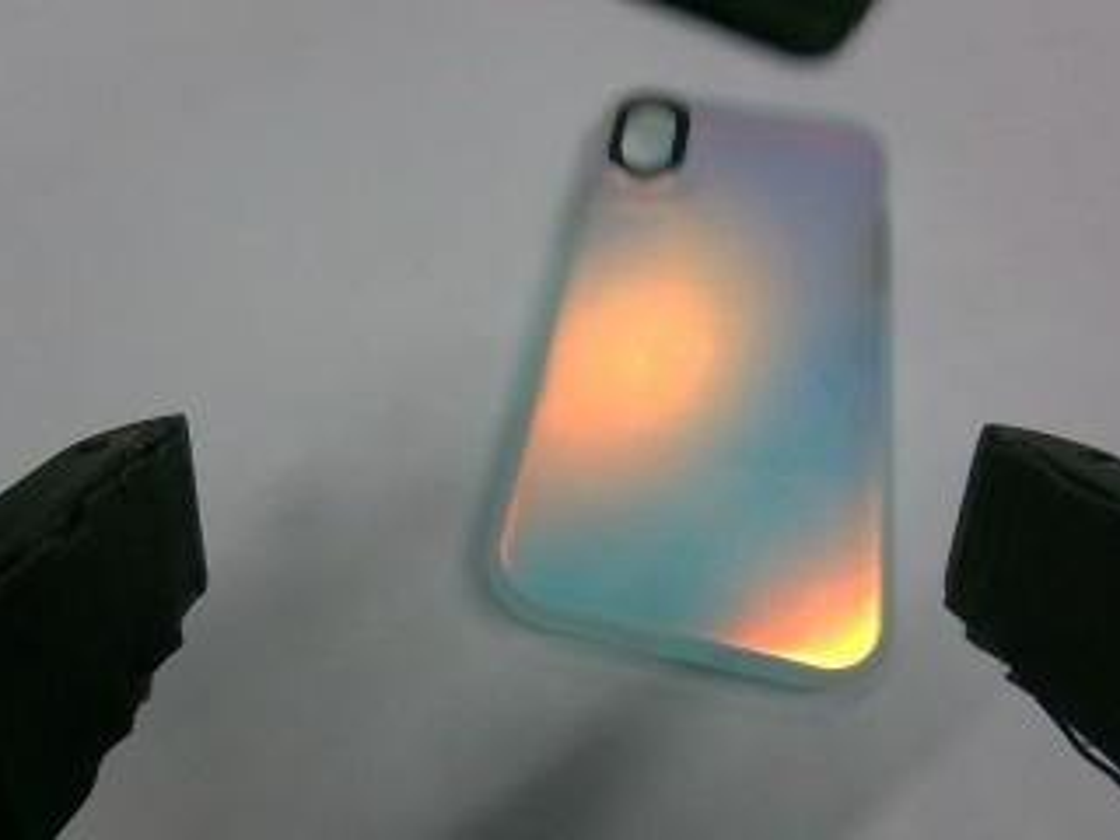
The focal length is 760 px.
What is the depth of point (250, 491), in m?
0.160
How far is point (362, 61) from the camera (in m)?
0.229
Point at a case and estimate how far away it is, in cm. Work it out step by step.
Position in the image: (698, 383)
Edge pixels: (543, 361), (888, 414)
Size in pixels = √((888 - 543)² + (414 - 361)²) = 349 px
Physical size ≈ 7.8 cm
Distance from the camera = focal length · physical size / size in pixels = 760 · 7.8 / 349 = 17.0 cm
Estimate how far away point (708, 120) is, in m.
0.216
